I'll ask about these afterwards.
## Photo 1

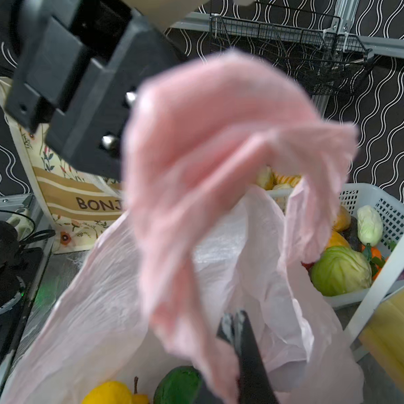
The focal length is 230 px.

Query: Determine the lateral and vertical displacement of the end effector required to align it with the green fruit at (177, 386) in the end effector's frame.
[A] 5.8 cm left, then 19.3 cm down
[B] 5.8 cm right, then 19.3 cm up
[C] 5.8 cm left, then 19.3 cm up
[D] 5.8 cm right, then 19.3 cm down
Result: [A] 5.8 cm left, then 19.3 cm down
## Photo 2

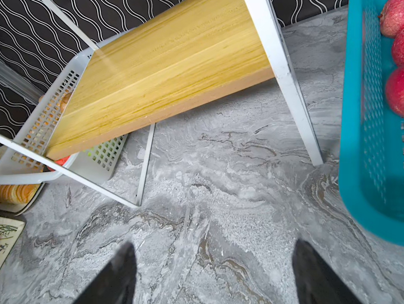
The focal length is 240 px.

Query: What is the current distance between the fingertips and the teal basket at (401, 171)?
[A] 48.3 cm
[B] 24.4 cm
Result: [B] 24.4 cm
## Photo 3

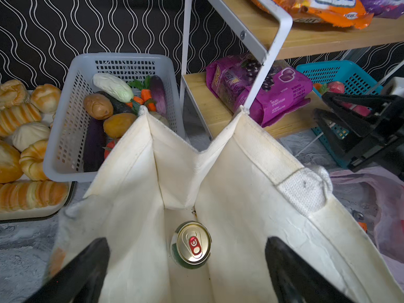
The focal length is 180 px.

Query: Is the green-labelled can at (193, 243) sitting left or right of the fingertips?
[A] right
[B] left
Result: [A] right
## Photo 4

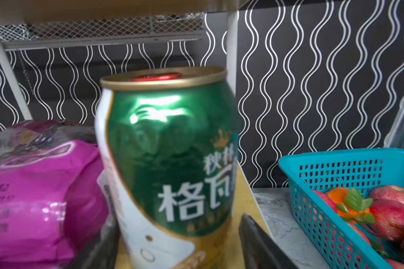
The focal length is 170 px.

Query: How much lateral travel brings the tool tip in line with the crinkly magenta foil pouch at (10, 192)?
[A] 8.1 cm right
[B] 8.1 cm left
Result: [B] 8.1 cm left
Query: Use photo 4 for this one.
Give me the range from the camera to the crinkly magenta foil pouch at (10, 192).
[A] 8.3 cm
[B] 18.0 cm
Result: [A] 8.3 cm
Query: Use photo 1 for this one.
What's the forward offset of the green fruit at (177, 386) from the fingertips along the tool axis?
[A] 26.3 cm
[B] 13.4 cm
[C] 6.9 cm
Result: [C] 6.9 cm
